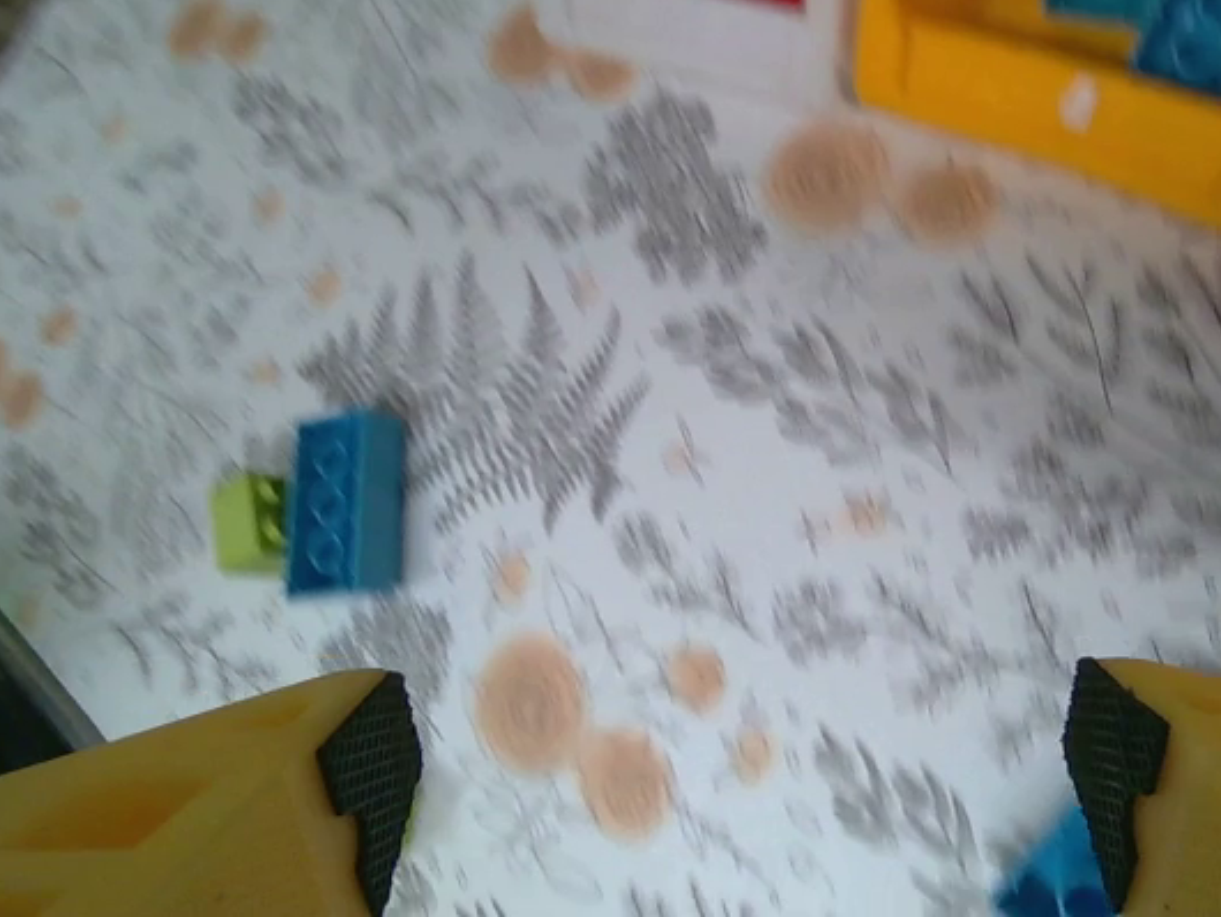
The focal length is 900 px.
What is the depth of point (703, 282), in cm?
30.2
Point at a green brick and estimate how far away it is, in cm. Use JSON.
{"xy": [252, 519], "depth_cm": 30.6}
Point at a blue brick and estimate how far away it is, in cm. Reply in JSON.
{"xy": [344, 498], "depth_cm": 30.6}
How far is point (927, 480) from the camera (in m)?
0.257
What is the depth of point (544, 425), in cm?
31.0
